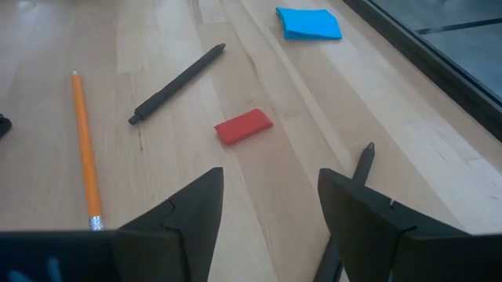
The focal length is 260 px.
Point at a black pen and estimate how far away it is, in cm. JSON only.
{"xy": [150, 105], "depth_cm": 22.9}
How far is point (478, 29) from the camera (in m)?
2.024
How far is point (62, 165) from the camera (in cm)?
19.4
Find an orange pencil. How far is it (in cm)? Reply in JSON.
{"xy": [92, 199], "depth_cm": 17.4}
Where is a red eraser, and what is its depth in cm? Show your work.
Position in the image: (238, 128)
Opposite edges: (219, 136), (266, 116)
Size in pixels = √((266 - 219)² + (136 - 116)²) = 51 px
Physical size ≈ 4.6 cm
Depth = focal length · physical size / size in pixels = 260 · 4.6 / 51 = 23.5 cm
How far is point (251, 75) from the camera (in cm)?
27.3
